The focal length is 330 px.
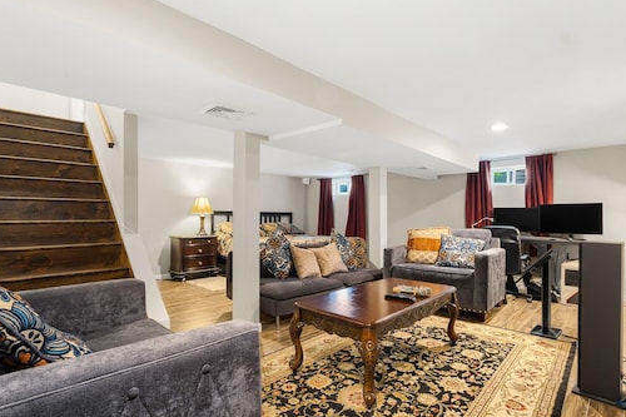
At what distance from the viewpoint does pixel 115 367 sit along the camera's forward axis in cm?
91

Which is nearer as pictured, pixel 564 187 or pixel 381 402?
pixel 381 402

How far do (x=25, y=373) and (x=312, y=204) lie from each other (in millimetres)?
7703

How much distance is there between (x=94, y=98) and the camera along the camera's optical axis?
2245 mm

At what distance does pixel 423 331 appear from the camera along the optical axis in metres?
3.10

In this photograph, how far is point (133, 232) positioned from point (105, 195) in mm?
568

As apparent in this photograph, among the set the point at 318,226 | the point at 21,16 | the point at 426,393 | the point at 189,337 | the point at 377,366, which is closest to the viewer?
the point at 189,337

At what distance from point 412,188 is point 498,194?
165 cm

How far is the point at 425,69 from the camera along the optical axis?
2.29 m

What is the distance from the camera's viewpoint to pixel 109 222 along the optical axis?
3462mm

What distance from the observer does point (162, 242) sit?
6.04 metres

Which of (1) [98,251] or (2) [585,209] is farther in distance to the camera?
(2) [585,209]

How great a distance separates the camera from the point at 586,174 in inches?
180

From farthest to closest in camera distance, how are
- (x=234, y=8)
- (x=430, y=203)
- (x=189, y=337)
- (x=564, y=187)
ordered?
(x=430, y=203)
(x=564, y=187)
(x=234, y=8)
(x=189, y=337)

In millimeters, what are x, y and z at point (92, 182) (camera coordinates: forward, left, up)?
(3745, 2356, 276)

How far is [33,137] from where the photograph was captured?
12.6 ft

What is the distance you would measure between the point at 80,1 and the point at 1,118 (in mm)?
3412

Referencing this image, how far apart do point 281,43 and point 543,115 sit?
2.75m

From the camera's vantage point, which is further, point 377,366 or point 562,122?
point 562,122

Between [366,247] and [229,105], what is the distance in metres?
3.19

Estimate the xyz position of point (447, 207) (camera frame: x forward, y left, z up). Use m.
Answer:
(6.09, -2.55, 0.02)

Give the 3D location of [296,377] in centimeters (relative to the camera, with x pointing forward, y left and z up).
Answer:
(228, 11, -117)

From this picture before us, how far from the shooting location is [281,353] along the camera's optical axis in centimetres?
269
